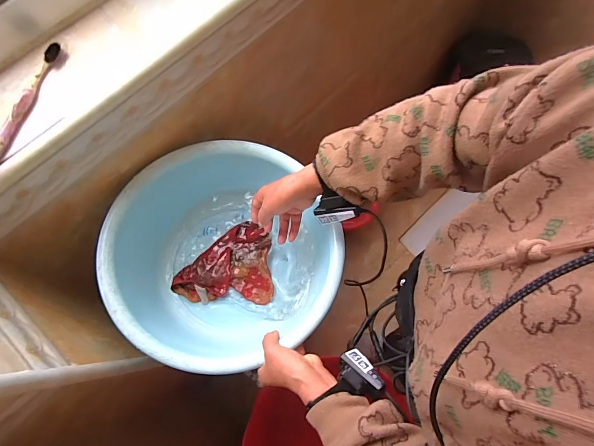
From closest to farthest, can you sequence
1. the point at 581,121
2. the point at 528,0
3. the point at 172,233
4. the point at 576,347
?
the point at 576,347 < the point at 581,121 < the point at 172,233 < the point at 528,0

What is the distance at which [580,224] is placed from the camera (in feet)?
0.731

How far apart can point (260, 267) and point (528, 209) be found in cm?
48.4

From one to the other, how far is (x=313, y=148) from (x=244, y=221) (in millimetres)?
387

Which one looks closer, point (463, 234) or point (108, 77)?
point (463, 234)

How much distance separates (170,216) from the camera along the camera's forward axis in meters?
0.711

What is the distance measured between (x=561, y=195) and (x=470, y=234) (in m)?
0.110

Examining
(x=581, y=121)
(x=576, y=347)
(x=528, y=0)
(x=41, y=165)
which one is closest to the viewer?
(x=576, y=347)

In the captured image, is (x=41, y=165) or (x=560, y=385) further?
(x=41, y=165)

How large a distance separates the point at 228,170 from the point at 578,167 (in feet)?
1.965

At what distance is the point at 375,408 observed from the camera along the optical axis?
39.5 cm

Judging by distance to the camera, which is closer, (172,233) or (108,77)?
(108,77)

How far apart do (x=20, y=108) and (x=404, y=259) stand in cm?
120.9

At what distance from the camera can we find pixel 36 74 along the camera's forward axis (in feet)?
1.585

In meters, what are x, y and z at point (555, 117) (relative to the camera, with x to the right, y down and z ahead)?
(0.198, -0.080, 0.261)

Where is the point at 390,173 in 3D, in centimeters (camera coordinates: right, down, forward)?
(11.7, -6.1, 43.5)

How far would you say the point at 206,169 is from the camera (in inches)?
28.19

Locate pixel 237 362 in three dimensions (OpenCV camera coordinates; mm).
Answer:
(-86, 206, 502)

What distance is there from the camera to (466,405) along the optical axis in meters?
0.244

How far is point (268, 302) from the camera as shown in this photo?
2.162 ft

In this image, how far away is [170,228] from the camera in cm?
70.4

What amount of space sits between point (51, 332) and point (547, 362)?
1.853ft

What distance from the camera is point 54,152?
475mm
